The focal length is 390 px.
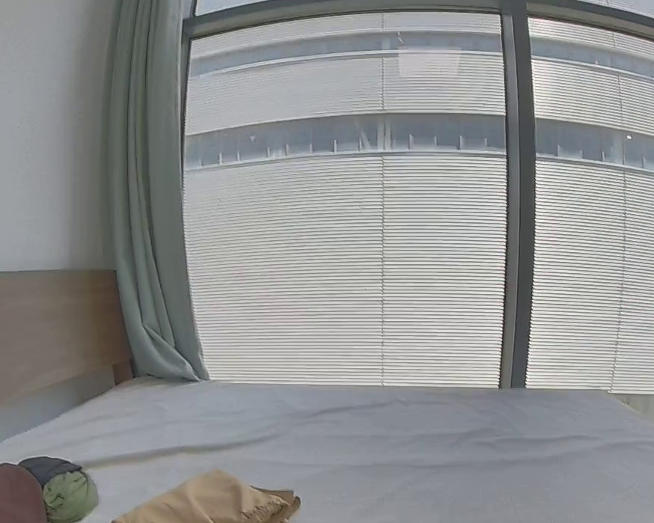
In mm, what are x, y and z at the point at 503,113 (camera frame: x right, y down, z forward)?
(692, -641, 1527)

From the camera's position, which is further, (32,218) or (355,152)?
(355,152)

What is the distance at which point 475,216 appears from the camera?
59.33 inches

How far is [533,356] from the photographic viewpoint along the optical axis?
4.329ft

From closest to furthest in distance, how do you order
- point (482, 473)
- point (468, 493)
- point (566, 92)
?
point (468, 493) → point (482, 473) → point (566, 92)

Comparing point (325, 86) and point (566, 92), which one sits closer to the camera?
point (566, 92)

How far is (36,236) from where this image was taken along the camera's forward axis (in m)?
1.250

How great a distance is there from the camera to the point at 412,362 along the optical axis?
4.866ft

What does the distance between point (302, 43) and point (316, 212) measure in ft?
2.572

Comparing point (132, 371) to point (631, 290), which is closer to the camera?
point (631, 290)

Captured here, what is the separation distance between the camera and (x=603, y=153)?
133.0 centimetres

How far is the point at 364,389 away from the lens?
1339mm

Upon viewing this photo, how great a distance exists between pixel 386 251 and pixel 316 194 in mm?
360

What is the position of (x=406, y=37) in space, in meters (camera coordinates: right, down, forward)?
(0.309, -0.979, 1.626)

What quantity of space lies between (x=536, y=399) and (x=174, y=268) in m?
1.437

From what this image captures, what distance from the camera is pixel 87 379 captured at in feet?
4.342

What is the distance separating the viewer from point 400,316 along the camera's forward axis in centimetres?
150.7

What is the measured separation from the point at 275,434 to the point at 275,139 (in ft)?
3.921

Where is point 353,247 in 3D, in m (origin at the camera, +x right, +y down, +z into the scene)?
(0.103, -0.057, 1.560)

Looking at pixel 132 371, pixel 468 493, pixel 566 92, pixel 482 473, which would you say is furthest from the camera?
pixel 132 371

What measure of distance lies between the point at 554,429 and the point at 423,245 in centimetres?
86.5

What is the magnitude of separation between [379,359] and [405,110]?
1015mm

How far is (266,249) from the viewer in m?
1.607
